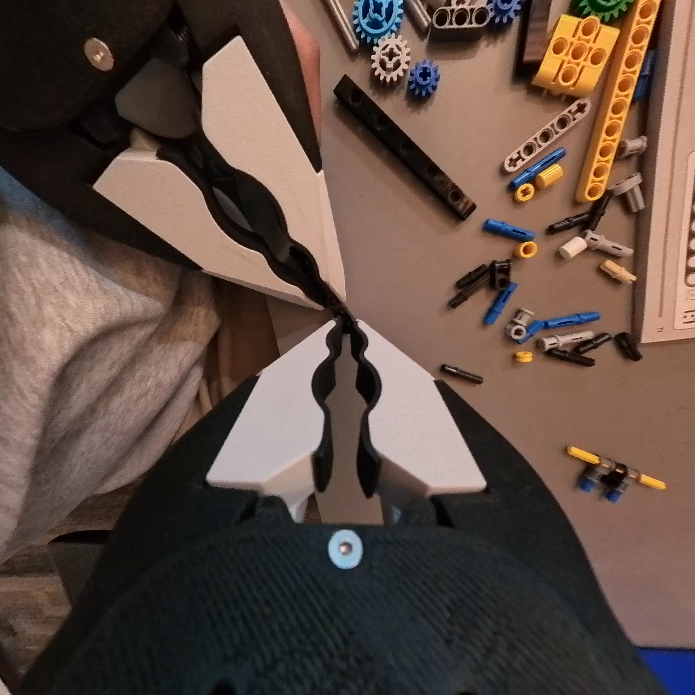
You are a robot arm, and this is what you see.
Point <157, 417> lies at roughly 21 cm from the camera.
Point <644, 354> lies at roughly 15 cm from the camera.
Point <606, 391> lies at roughly 16 cm from the camera.
Point <79, 185> lies at roughly 9 cm from the camera.
Point <133, 99> lies at roughly 9 cm from the camera.
Point <155, 122> lies at roughly 10 cm from the camera.
As the crow flies, point <155, 122> to point <606, 391> is 24 cm.
